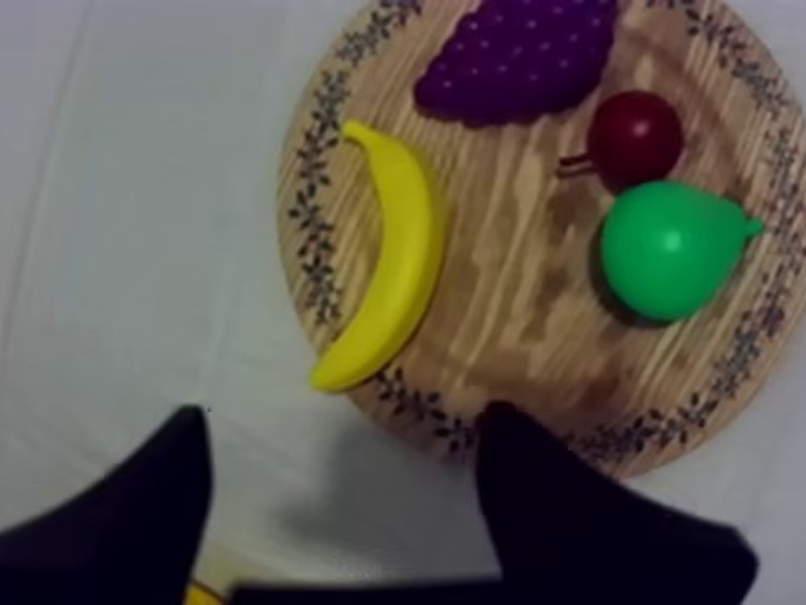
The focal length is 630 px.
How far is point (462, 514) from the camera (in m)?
0.354
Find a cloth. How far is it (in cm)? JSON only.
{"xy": [153, 327], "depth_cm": 42.9}
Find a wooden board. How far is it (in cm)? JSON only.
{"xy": [634, 386], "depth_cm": 31.9}
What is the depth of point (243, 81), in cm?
40.6
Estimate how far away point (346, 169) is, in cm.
37.4
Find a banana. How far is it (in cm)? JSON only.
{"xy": [372, 341], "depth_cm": 33.3}
